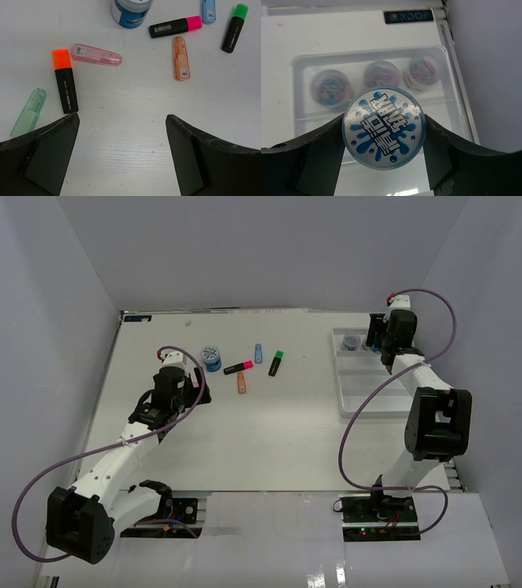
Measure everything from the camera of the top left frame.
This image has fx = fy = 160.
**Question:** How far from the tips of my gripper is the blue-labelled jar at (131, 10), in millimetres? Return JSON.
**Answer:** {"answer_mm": 181}

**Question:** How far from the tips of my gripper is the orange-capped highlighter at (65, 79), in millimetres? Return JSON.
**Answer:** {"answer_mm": 150}

